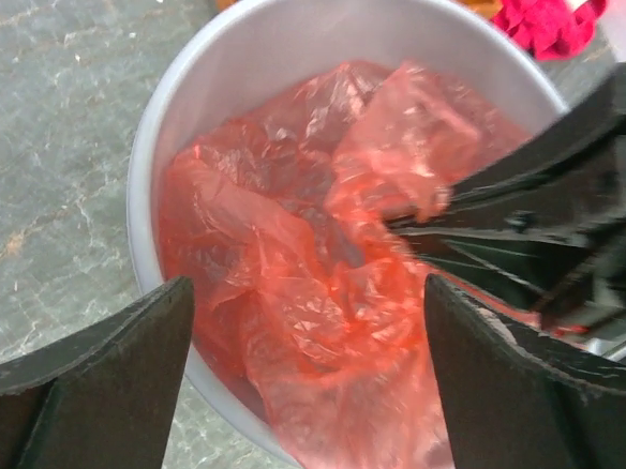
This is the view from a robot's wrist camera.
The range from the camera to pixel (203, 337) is 18.9 centimetres.
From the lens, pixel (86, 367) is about 7.9 centimetres away.
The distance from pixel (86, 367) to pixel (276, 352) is 11.4 centimetres.
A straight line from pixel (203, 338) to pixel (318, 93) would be 15.3 centimetres long.
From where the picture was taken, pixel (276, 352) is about 18.8 centimetres away.
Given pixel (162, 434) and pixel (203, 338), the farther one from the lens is pixel (203, 338).
